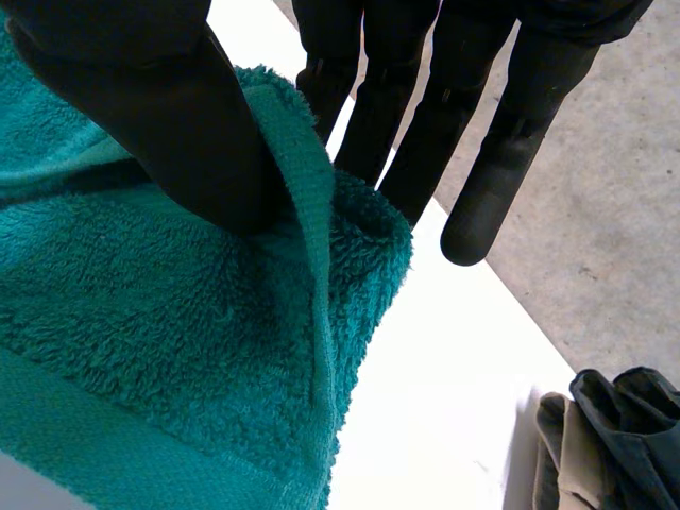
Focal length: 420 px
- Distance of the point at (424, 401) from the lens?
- Around 33.2 cm
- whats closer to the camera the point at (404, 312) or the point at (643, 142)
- The point at (404, 312)
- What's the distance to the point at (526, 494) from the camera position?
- Around 34.9 cm
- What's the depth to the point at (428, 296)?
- Around 44.8 cm
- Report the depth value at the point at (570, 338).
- Around 64.4 cm
